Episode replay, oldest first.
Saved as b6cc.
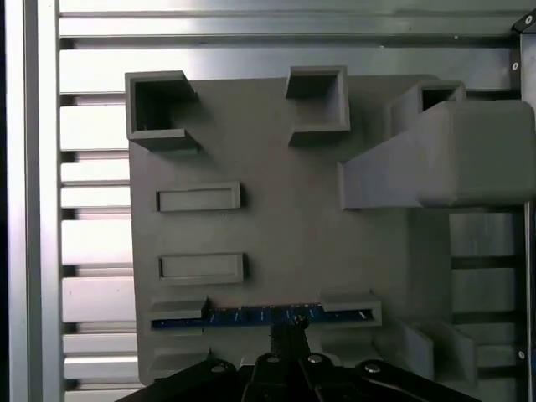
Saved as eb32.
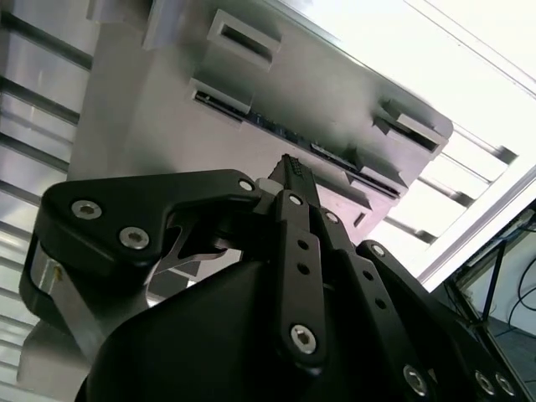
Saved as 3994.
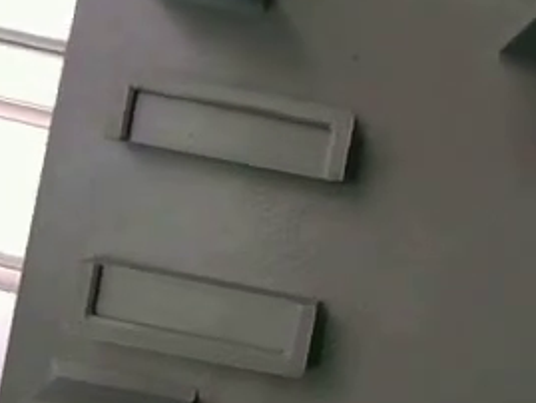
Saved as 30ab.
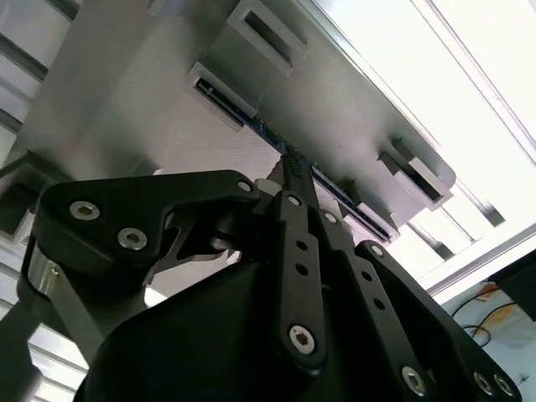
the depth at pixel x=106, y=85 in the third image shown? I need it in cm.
20

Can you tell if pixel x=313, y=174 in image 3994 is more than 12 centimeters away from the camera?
Yes

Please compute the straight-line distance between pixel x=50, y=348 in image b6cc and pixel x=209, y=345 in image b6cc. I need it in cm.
11

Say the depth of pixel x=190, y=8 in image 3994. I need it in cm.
20

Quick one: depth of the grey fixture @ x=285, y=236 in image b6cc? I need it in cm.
22

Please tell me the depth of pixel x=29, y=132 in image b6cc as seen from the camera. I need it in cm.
23

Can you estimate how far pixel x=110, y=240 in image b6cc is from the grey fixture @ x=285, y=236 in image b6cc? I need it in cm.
12

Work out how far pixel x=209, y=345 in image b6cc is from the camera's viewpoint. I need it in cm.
22

